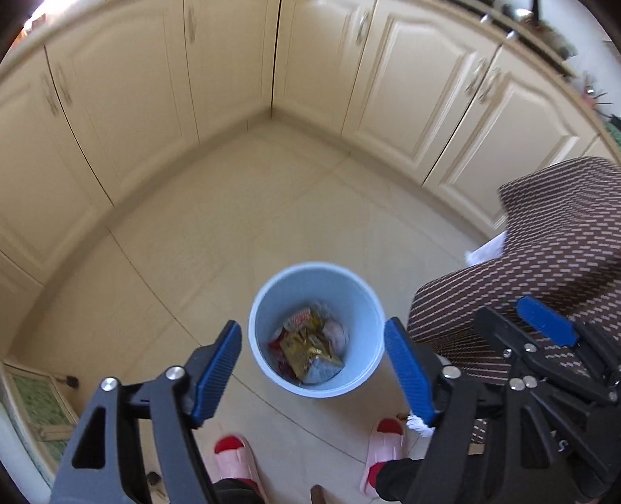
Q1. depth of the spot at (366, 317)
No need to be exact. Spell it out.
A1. forty-seven centimetres

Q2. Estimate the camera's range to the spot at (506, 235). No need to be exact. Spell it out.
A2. thirty-six centimetres

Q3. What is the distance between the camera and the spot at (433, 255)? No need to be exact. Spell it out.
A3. eighty-four centimetres

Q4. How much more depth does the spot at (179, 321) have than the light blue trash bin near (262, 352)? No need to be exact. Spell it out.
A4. twenty centimetres

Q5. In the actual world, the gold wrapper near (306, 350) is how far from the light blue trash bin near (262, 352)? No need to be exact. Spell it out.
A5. fifteen centimetres

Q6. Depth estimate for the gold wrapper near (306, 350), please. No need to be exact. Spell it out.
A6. fifty-one centimetres

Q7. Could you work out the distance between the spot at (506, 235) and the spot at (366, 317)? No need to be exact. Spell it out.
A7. thirty-three centimetres

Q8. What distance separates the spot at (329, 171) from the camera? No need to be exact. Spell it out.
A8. ninety-six centimetres

